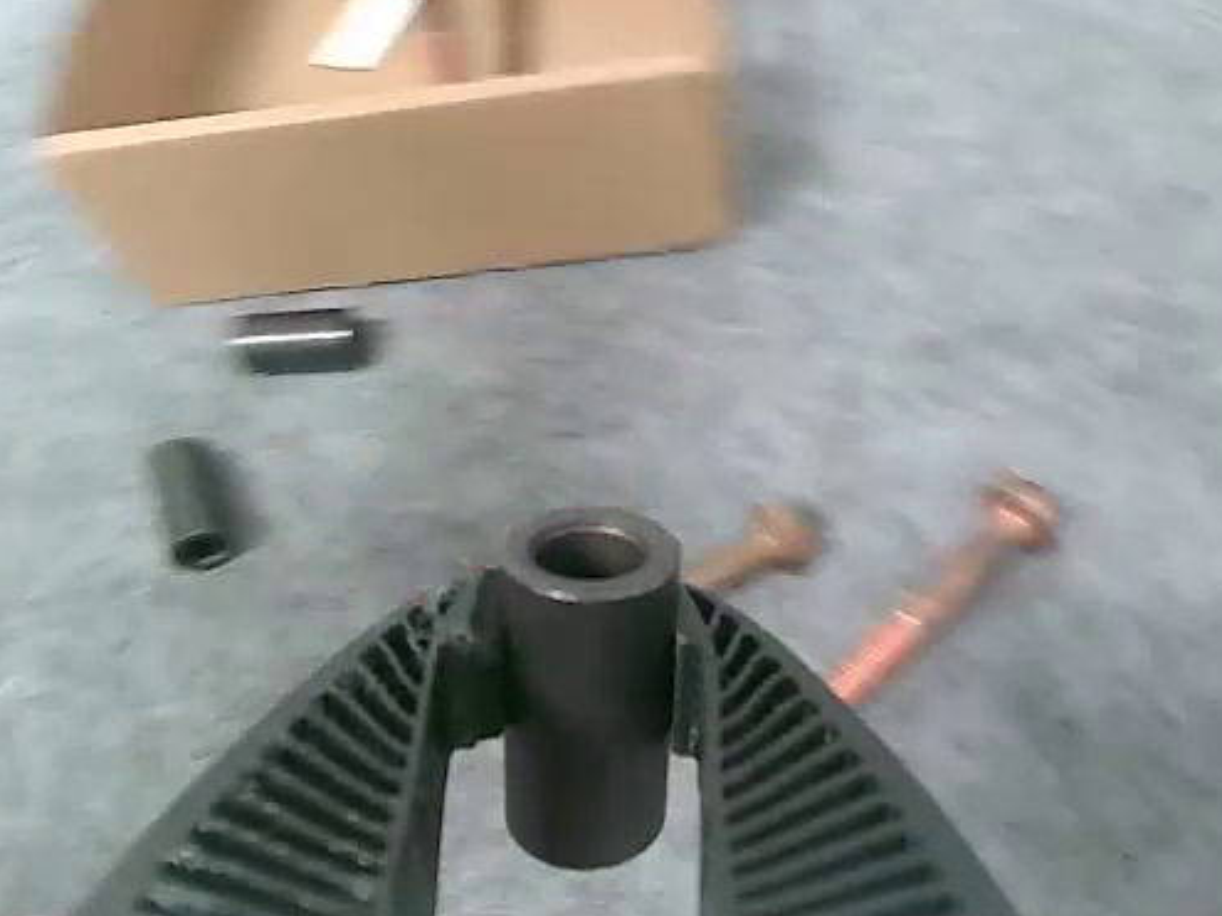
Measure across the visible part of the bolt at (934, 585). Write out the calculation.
True size ≈ 6.6 cm
Opposite edges: (835, 670), (1046, 492)
Size in the image = √((1046 - 835)² + (670 - 492)²) = 276 px
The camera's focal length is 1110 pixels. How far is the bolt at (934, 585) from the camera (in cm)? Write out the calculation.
Depth = focal length × true size / size in the image = 1110 × 6.6 / 276 = 26.5 cm
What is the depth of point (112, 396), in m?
0.339
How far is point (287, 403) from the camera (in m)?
0.328
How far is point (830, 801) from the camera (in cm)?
9.5
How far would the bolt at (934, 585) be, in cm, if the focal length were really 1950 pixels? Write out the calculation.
Depth = focal length × true size / size in the image = 1950 × 6.6 / 276 = 46.6 cm
